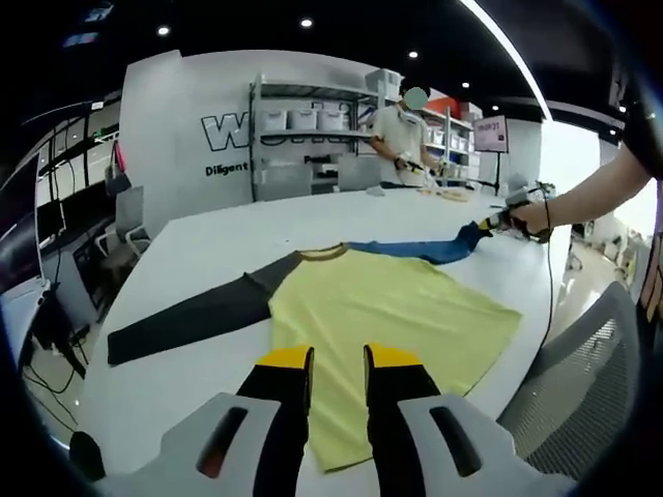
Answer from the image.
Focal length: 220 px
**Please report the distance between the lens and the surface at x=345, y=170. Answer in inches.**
That's 89.5 inches.

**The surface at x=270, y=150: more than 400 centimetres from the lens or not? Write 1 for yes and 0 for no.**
0

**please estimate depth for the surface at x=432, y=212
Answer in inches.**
The camera is 34.7 inches from the surface at x=432, y=212.

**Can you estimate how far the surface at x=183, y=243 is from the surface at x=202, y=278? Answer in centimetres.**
Straight line: 28.5 centimetres.

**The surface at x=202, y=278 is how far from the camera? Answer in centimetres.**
Estimated at 40.7 centimetres.

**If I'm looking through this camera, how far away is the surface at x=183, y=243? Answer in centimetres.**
58.7 centimetres.

